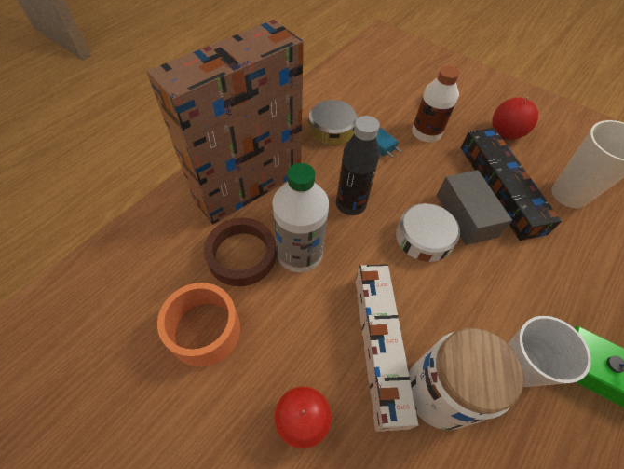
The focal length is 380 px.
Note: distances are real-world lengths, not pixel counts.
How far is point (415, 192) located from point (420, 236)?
0.115 m

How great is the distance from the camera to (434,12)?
211.1 cm

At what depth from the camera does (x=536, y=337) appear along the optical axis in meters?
0.461

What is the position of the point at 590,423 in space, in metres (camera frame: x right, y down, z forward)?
(0.322, 0.220, 0.442)

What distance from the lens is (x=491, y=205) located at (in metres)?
0.557

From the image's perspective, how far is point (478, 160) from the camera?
642 mm

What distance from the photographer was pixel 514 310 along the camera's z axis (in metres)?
0.517

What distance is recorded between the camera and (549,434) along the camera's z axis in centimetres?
43.4

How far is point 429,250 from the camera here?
0.526 m

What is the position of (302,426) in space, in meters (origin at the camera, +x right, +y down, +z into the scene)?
(-0.010, 0.195, 0.376)

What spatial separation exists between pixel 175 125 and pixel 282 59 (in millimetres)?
146

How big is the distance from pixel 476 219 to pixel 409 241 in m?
0.100

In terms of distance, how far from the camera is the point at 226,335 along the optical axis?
0.433 m

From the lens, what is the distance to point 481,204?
1.829 ft

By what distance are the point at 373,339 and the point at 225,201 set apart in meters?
0.288

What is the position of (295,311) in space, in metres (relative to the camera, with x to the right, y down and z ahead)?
(-0.022, 0.104, 0.503)

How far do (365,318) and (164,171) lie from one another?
3.930ft
